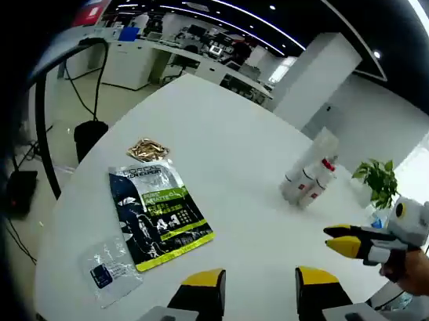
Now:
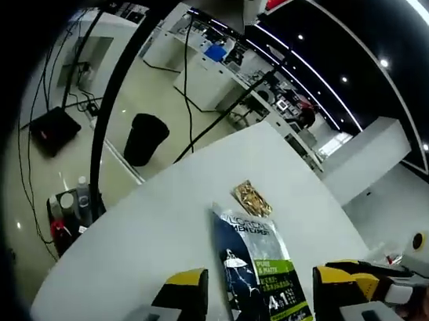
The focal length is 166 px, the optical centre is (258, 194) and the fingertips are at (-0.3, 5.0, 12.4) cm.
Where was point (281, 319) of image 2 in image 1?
[172, 237]
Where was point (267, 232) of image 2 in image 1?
[158, 170]
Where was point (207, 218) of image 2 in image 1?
[106, 179]
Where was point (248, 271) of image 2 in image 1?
[136, 204]
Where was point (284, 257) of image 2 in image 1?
[177, 186]
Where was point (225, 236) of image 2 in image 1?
[119, 186]
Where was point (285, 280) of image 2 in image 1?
[177, 204]
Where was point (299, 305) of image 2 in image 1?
[196, 224]
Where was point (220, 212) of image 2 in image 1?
[116, 171]
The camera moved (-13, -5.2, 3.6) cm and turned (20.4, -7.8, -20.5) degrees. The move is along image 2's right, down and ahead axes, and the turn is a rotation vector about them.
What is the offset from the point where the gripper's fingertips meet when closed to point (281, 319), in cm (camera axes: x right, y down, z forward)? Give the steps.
Match in image 1: (172, 237)
Lens distortion: too large to triangulate
Depth ≈ 13.6 cm
Right of the camera ≈ 2.5 cm
Down from the camera ≈ 13.1 cm
Offset = (right, down, depth) - fingertips = (2.5, 13.1, 13.6) - (-0.3, 5.0, 12.4) = (2.8, 8.1, 1.2) cm
Is that point where the fingertips would close? no
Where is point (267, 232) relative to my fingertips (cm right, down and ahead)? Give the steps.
Match in image 1: (158, 170)
Lens distortion: too large to triangulate
Depth ≈ 22.3 cm
Right of the camera = (x - centre x) * depth / focal length = (267 - 258) * 22.3 / 166 = 1.2 cm
Down from the camera = (y - centre y) * depth / focal length = (232 - 194) * 22.3 / 166 = 5.1 cm
Offset = (right, down, depth) - fingertips = (1.2, 5.1, 22.3) - (-0.3, 5.0, 12.4) = (1.5, 0.1, 9.9) cm
Is that point where the fingertips would close? no
